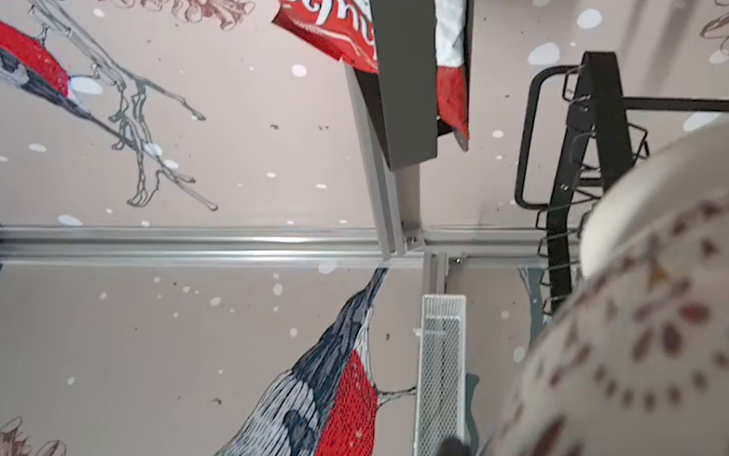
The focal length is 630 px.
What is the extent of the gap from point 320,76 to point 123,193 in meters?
0.352

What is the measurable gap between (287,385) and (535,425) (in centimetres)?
82.3

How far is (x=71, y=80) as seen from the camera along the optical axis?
2.307 ft

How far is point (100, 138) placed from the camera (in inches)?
30.92

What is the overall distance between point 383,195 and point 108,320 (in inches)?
16.39

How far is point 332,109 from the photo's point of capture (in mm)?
695

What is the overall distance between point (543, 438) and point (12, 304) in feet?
3.298

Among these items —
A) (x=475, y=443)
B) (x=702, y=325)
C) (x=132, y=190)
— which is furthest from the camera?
(x=132, y=190)

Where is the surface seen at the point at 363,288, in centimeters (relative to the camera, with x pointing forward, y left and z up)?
(90.7, -0.7, -7.2)

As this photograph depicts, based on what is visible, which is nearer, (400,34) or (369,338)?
(400,34)

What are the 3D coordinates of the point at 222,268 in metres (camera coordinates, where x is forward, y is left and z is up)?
(0.945, 0.183, -0.043)

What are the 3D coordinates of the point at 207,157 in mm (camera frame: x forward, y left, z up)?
(793, 176, 84)

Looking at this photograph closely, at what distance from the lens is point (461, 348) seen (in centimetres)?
77.3

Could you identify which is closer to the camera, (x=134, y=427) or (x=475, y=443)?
(x=475, y=443)

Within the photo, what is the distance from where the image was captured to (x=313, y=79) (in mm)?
656

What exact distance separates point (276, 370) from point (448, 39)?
1.996 feet

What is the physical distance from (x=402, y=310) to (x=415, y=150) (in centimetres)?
46.9

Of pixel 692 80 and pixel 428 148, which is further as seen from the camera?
pixel 692 80

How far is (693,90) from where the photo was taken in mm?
593

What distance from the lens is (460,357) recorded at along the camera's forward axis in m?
0.771

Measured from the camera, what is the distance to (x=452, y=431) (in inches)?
29.59

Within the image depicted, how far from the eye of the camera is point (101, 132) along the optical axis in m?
0.776

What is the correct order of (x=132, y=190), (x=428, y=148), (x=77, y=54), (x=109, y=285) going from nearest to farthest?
(x=428, y=148) < (x=77, y=54) < (x=132, y=190) < (x=109, y=285)
